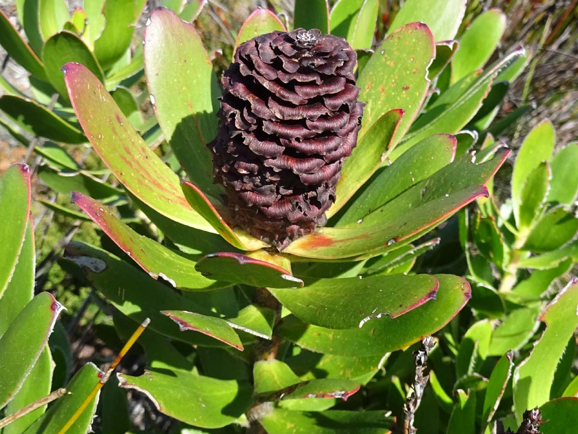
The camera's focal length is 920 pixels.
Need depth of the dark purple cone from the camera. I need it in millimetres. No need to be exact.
approximately 214 mm
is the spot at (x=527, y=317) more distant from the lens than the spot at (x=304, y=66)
yes
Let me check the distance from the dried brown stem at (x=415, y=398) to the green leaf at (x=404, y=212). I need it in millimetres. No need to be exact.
approximately 44 mm
